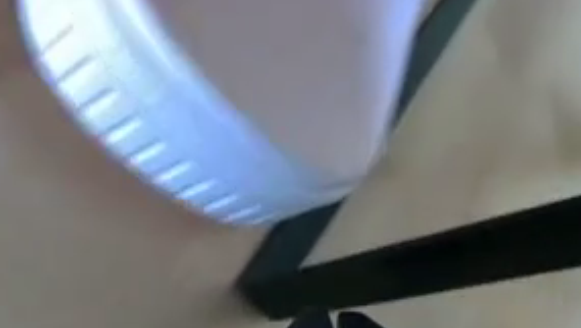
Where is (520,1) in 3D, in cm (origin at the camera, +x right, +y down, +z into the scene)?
(9.2, -6.4, 27.1)

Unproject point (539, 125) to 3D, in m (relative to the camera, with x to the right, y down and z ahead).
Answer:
(0.094, -0.014, 0.254)

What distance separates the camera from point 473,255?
9.7 cm

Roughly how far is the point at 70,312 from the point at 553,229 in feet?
0.256

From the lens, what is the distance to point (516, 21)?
0.263 m

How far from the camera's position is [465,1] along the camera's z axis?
238 millimetres

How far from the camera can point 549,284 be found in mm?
229

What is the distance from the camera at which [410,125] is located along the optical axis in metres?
0.196

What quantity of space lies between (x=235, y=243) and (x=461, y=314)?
83 millimetres

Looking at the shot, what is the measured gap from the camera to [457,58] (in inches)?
8.84

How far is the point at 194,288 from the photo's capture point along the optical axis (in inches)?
5.09

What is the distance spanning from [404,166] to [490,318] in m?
0.055

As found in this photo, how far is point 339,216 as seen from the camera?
164 mm

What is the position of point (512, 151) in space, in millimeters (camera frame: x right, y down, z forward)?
(78, -4, 234)

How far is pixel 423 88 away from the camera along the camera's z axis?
0.205 metres

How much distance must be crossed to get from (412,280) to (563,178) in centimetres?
17.5

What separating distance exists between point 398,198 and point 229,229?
0.061 meters

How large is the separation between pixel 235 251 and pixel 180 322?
21 millimetres
